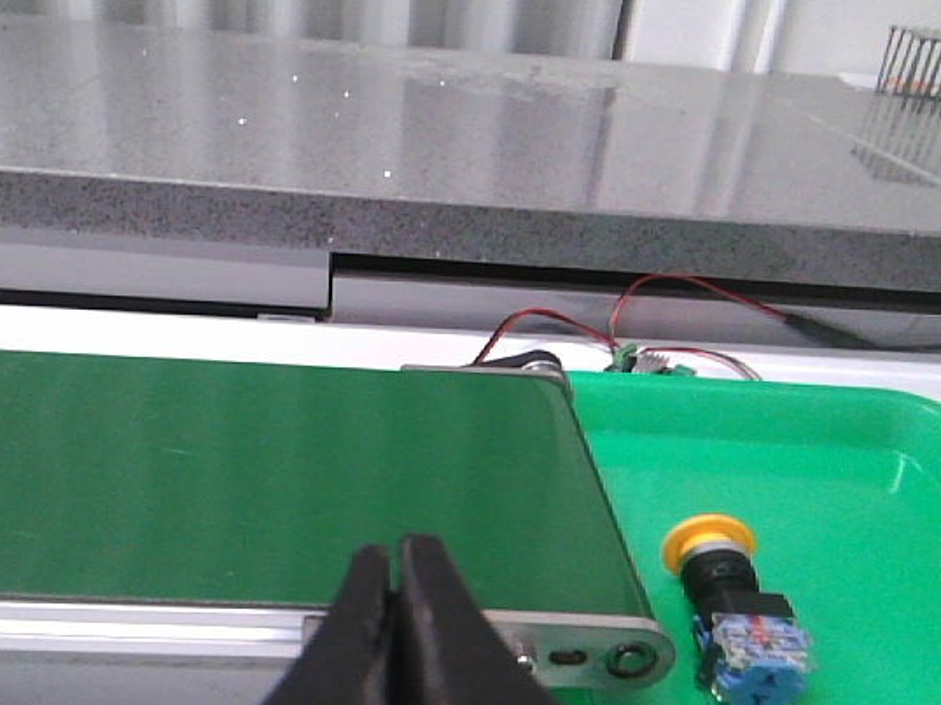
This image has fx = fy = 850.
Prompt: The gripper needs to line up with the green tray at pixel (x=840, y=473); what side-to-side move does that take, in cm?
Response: 23.1 to the right

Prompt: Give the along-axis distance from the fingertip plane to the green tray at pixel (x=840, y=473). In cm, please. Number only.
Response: 29.9

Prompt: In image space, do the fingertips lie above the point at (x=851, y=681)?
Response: yes

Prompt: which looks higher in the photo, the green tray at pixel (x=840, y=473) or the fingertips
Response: the green tray at pixel (x=840, y=473)

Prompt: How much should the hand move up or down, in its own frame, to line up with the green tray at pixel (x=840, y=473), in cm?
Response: 13.4 down

